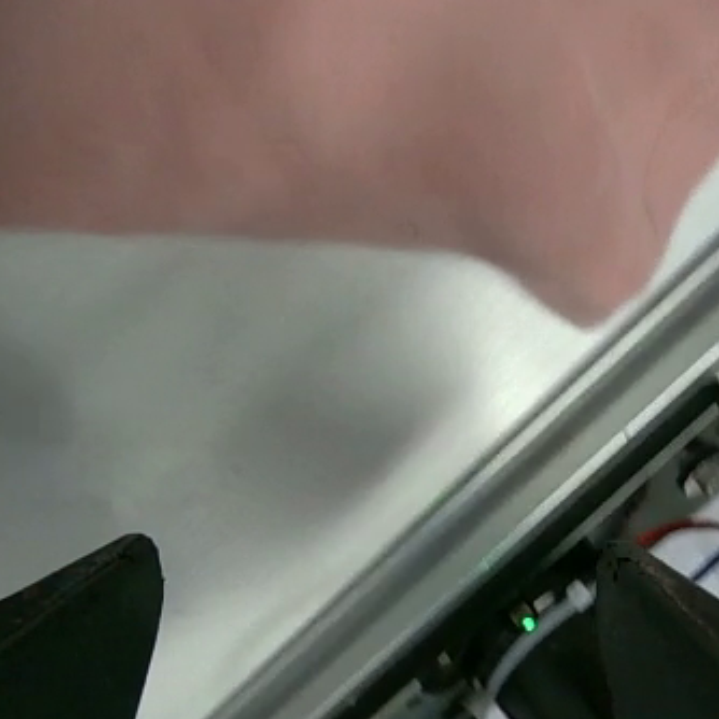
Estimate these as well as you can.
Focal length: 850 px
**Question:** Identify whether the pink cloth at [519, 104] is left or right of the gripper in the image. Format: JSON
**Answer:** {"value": "right"}

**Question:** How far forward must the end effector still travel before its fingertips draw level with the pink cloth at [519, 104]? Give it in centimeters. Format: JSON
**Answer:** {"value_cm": 5.0}

